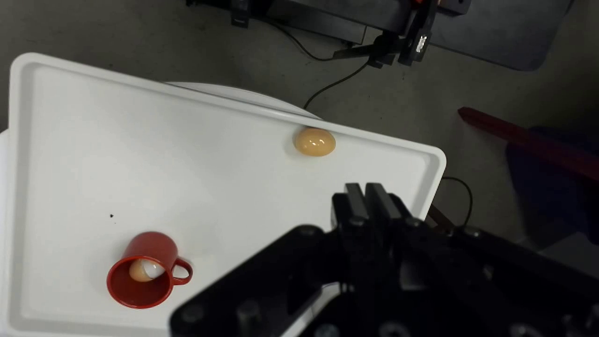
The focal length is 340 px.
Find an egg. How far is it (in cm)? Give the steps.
Location: (315, 139)
Edge pixels: (294, 142), (335, 142)
Apparent span = 335 − 294 = 41 px
True span ≈ 6.5 cm
Depth = focal length × true span / apparent span = 340 × 6.5 / 41 = 53.9 cm
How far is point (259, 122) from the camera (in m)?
0.549
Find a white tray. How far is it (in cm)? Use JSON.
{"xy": [171, 157], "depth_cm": 54.8}
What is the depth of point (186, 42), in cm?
125.7
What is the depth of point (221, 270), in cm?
63.1
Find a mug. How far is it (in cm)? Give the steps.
Location: (140, 295)
Edge pixels: (126, 248), (165, 298)
Apparent span = √((165 − 126)² + (298 − 248)²) = 63 px
True span ≈ 10.2 cm
Depth = focal length × true span / apparent span = 340 × 10.2 / 63 = 55.0 cm
